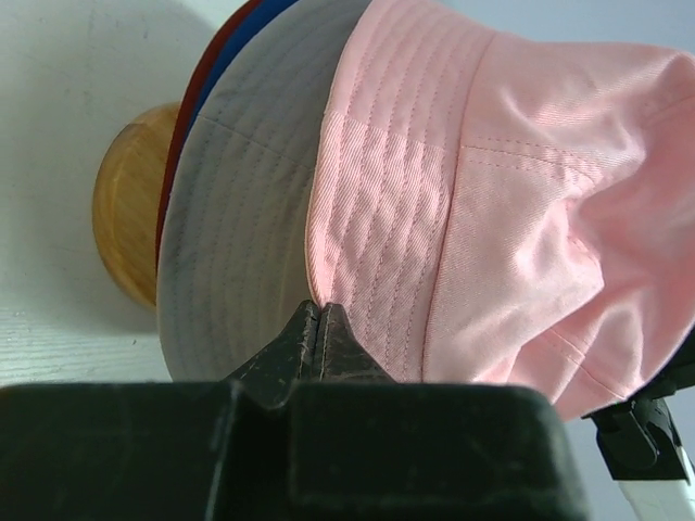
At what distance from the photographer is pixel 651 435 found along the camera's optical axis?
365 millimetres

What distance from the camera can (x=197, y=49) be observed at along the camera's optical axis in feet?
0.97

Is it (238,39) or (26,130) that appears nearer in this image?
(238,39)

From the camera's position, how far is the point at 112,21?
244 millimetres

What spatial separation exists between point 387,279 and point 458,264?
0.085 ft

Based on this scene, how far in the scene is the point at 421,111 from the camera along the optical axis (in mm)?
149

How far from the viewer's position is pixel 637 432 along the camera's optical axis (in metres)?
0.36

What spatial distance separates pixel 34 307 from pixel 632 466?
0.47 metres

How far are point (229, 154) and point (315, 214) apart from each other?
0.156 ft

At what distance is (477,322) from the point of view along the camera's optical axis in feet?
0.51

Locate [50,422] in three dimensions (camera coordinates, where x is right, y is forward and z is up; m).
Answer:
(-0.022, 0.032, -0.012)

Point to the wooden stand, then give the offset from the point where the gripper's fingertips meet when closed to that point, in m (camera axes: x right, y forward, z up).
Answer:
[125, 212], offset (-0.120, 0.098, 0.047)

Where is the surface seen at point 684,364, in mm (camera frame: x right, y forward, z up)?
(285, 348, -82)

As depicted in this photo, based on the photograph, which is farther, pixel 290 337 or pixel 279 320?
pixel 279 320

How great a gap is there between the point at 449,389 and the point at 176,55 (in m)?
0.31

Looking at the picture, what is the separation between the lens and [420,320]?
0.497ft

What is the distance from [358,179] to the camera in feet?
0.46

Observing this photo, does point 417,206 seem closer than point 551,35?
Yes
